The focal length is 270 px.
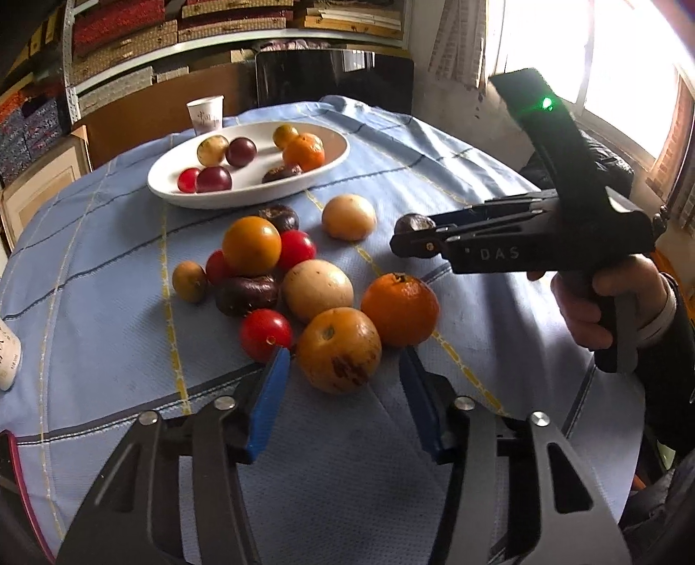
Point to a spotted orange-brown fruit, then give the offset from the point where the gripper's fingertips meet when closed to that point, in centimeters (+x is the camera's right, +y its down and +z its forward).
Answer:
(339, 350), offset (-0.2, -0.6, -1.2)

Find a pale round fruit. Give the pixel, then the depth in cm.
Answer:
(316, 289), 15.3 cm

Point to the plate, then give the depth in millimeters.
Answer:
(243,201), 223 millimeters

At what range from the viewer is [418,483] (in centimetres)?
10.1

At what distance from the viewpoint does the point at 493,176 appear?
348 millimetres

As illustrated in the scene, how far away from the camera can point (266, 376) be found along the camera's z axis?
9.3 centimetres

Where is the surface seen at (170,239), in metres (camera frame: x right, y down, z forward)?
(-0.167, -0.045, 0.215)

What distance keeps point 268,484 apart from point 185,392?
0.072 m

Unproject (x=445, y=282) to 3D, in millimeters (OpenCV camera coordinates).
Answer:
(81, -3, 201)

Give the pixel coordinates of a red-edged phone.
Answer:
(13,456)

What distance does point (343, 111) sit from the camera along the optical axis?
52.3 cm

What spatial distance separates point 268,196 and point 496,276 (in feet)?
0.706

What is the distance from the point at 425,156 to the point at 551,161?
28.9 centimetres

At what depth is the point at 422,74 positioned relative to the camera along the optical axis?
1242 mm

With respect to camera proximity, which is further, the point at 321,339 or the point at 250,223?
the point at 250,223

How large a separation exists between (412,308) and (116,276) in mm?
251

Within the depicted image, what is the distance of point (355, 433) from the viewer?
12.2cm

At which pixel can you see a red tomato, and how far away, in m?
(265, 335), 0.133 m

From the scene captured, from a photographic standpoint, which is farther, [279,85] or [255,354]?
[279,85]

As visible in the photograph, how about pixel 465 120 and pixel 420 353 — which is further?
pixel 465 120

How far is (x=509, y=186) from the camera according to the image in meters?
0.333

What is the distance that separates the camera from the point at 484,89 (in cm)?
100.9
